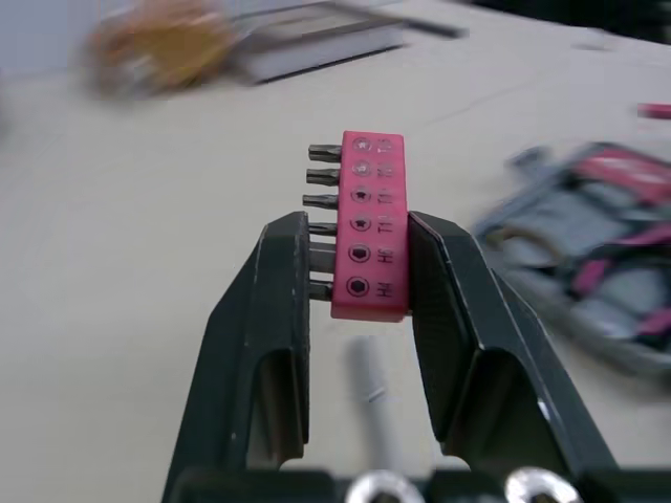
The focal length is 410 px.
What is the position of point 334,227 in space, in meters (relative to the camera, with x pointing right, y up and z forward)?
(0.000, 0.005, 0.096)

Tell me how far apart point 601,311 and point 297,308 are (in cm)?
21.0

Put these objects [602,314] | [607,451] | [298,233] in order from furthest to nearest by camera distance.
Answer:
[602,314], [298,233], [607,451]

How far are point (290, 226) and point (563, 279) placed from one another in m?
0.205

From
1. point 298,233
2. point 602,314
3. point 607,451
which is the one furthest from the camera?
point 602,314

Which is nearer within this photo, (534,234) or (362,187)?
(362,187)

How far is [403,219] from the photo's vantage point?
0.094 m

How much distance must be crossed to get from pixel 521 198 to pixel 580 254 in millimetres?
57

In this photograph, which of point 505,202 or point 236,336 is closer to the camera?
point 236,336

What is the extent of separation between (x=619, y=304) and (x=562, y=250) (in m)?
0.044

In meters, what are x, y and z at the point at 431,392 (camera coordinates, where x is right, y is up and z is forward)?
(0.017, -0.025, 0.073)

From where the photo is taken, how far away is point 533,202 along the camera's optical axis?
281mm

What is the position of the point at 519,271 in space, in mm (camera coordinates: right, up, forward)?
(106, -12, 237)

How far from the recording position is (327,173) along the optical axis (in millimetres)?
108

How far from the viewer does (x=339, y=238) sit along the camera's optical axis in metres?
0.091

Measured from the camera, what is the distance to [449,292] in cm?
6.6

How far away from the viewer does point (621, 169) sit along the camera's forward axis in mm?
287

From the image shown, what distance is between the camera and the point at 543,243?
0.833 feet

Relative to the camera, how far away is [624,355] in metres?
0.200

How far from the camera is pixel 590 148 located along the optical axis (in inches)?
12.34

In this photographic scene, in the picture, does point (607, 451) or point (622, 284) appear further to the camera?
point (622, 284)

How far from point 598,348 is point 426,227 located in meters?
0.181

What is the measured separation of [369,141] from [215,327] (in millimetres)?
68
